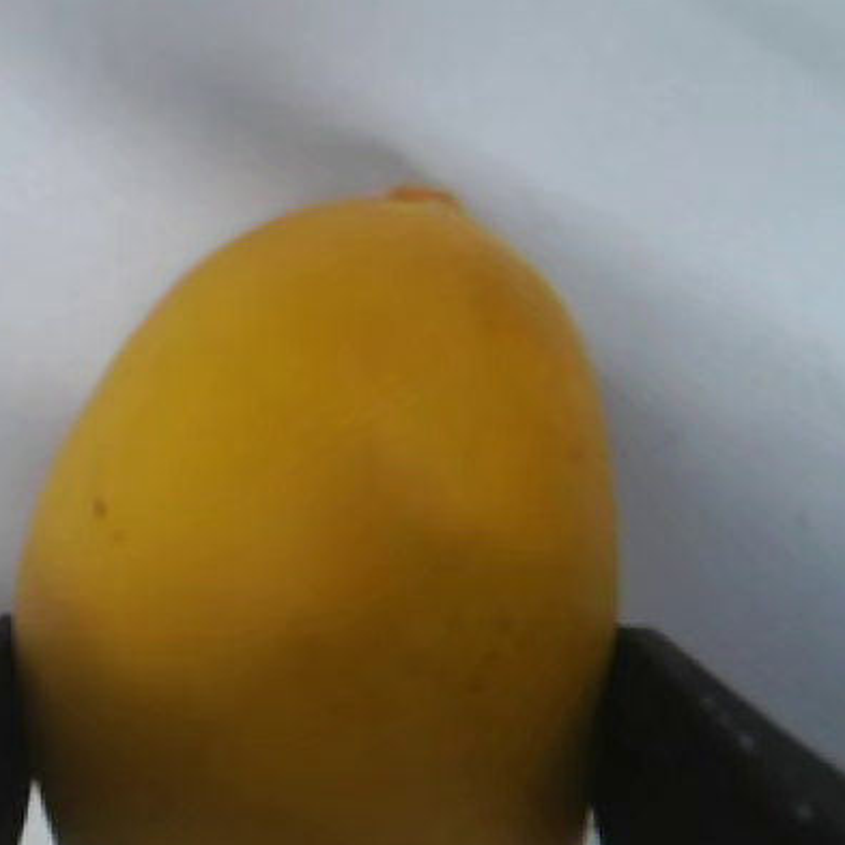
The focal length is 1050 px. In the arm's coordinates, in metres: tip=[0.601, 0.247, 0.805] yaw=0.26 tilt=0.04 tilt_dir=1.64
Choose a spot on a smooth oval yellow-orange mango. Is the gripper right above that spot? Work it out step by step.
Smooth oval yellow-orange mango: pixel (330, 588)
Where the gripper would land: (306, 699)
Gap right in the image: about 0.001 m
Gap up in the image: about 0.027 m
Image right, in the arm's axes = (cos(yaw), sin(yaw)) = (cos(0.26), sin(0.26)) = (0.966, 0.257)
Image up, in the arm's axes = (-sin(yaw), cos(yaw)) = (-0.257, 0.966)
Move = gap right * image right + gap up * image up = 0.001 * (0.966, 0.257) + 0.027 * (-0.257, 0.966) = (-0.006, 0.026) m
Target = tip + move = (0.601, 0.247) + (-0.006, 0.026) = (0.595, 0.273) m
Distance to move = sqrt((-0.006)^2 + 0.026^2) = 0.027 m
Lined up (within 0.02 m)? 0.027 >= 0.02, so no
